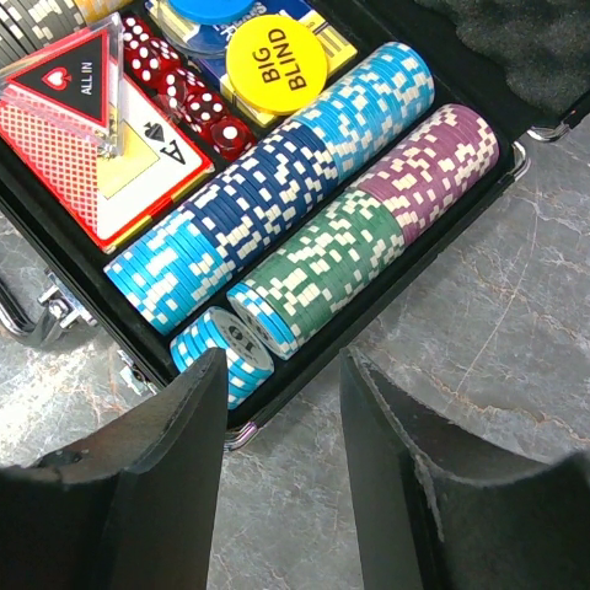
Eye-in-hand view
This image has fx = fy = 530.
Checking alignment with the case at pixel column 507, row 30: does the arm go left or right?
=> right
